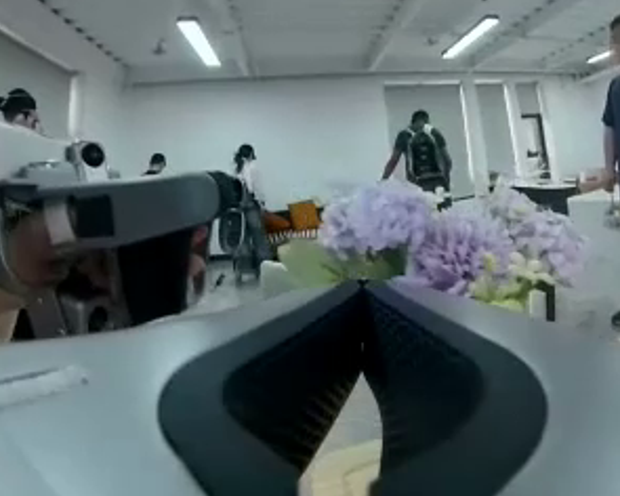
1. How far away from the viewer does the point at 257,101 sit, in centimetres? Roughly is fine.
Around 426 cm.
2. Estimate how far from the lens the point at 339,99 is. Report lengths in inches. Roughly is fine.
Somewhere near 169 in.
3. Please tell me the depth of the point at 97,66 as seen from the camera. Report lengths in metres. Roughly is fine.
That's 3.37 m.
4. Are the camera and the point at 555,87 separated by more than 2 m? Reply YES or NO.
YES
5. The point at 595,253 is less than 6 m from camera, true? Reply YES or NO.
YES
